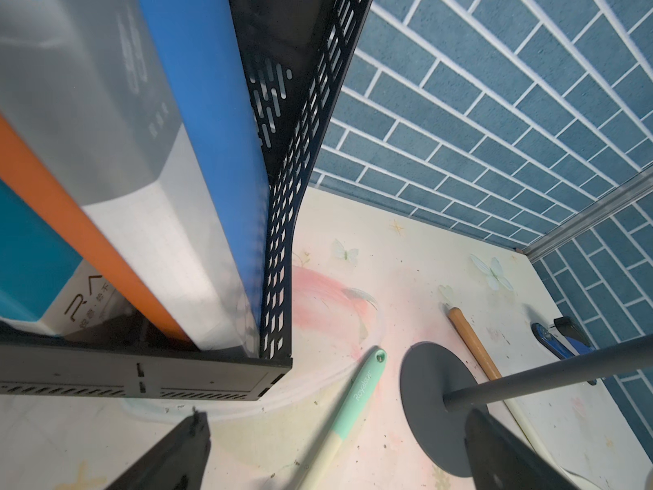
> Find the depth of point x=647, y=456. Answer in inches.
19.1 inches
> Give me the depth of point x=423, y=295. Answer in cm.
41.2 centimetres
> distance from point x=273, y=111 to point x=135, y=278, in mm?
245 millimetres
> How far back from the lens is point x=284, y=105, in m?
0.307 metres
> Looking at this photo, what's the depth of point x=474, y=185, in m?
0.522 metres
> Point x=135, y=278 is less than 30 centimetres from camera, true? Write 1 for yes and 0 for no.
1
